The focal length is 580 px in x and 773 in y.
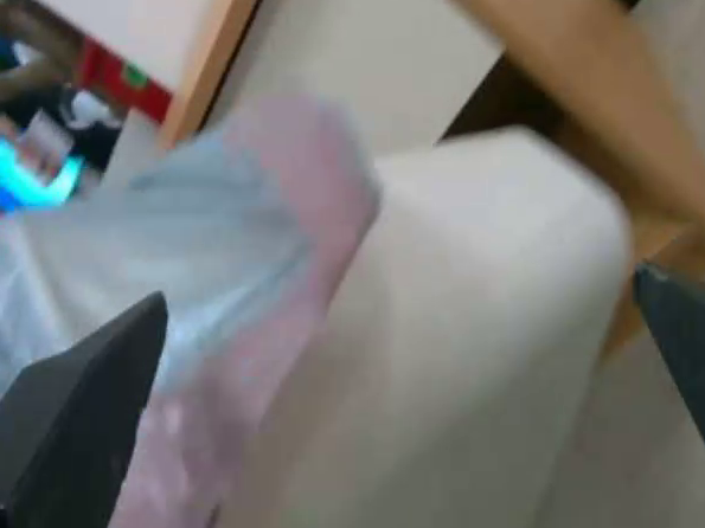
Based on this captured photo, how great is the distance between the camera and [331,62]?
407mm

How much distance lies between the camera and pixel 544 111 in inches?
27.74

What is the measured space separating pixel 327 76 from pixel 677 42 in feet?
1.574

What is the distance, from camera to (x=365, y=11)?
15.24 inches

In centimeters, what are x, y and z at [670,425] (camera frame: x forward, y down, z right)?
(51.8, 10.8, 28.4)

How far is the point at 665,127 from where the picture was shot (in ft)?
1.744

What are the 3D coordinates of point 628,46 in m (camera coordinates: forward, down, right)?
(0.606, -0.174, 0.294)

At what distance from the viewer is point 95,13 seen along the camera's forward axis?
750 mm

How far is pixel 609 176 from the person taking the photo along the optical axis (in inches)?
22.68

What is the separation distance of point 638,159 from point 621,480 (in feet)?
0.766

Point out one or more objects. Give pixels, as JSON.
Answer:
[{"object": "trash can", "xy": [425, 375]}]

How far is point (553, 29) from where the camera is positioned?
45.7 centimetres

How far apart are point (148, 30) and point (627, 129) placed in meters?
0.599

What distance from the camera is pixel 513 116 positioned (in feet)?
2.432
